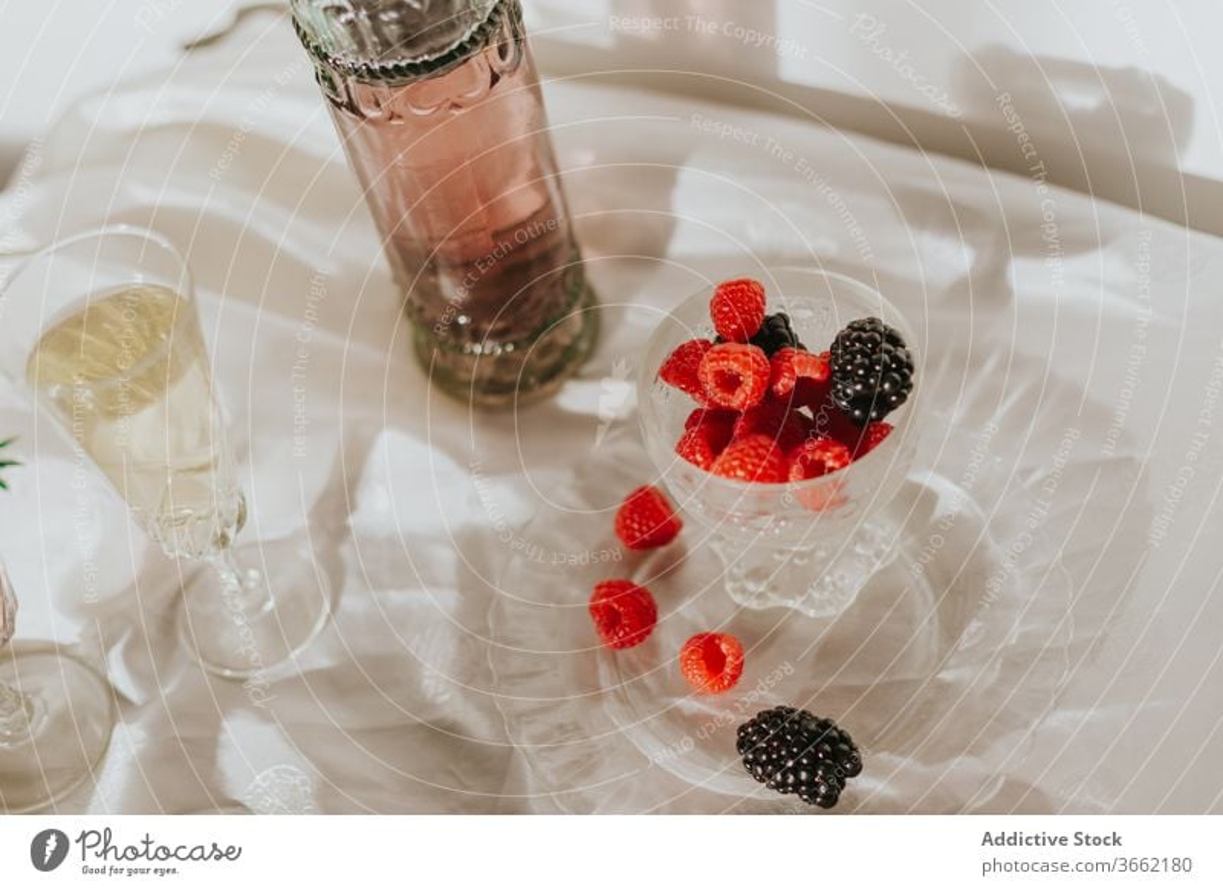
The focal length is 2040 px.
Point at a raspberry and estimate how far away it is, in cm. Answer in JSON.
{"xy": [751, 461], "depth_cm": 60.3}
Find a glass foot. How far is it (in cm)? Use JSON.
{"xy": [256, 609], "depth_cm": 67.2}
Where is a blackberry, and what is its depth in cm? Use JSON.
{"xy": [798, 754], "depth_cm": 59.0}
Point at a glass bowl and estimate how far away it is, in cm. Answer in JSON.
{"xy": [800, 516], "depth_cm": 61.6}
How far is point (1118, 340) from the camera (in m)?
0.677
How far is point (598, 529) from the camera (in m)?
0.680
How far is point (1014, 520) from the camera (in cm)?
65.9
